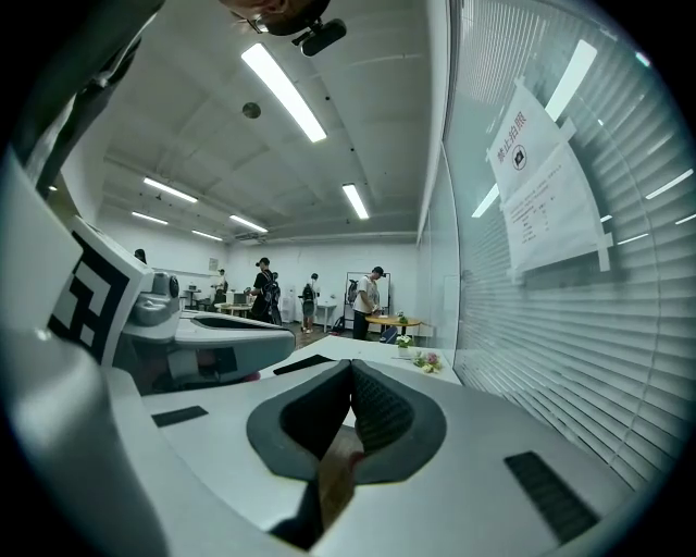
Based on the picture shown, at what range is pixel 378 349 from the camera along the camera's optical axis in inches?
46.11

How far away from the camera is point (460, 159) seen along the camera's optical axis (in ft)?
2.371

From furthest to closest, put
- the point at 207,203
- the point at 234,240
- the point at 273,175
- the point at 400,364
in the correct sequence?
the point at 234,240, the point at 207,203, the point at 273,175, the point at 400,364

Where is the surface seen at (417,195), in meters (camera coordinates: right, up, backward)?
(1.521, 1.980, -3.422)

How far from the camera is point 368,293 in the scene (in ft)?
9.659

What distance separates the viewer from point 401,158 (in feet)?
8.016

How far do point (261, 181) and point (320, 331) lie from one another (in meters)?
4.172

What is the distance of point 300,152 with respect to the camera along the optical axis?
99.73 inches

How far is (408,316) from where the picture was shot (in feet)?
13.338

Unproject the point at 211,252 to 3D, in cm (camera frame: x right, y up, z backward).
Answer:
(-548.3, 108.6, -527.0)

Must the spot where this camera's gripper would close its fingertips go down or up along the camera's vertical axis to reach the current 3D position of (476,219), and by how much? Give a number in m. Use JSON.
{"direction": "up", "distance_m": 0.346}

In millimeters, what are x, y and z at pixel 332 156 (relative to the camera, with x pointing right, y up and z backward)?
(-357, 2316, -2624)

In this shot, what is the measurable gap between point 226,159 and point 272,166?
999 mm

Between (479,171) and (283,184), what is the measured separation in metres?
4.051

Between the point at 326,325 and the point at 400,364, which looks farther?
the point at 326,325

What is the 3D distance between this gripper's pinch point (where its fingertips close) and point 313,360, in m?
0.887

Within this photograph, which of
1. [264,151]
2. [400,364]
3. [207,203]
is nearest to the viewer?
[400,364]

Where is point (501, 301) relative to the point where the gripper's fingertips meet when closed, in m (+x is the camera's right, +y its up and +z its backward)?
(0.546, -0.023, -0.360)

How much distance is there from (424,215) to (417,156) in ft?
3.670

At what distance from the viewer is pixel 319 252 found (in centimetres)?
509.3

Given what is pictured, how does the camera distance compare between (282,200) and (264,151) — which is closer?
(264,151)

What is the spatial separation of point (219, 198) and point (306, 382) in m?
5.709

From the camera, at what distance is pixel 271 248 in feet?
18.661

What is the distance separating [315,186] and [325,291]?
2900 millimetres

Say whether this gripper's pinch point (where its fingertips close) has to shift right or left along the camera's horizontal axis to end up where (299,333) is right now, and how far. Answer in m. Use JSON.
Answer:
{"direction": "left", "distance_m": 1.346}

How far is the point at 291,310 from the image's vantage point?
5.057m

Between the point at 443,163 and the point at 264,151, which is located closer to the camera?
the point at 443,163
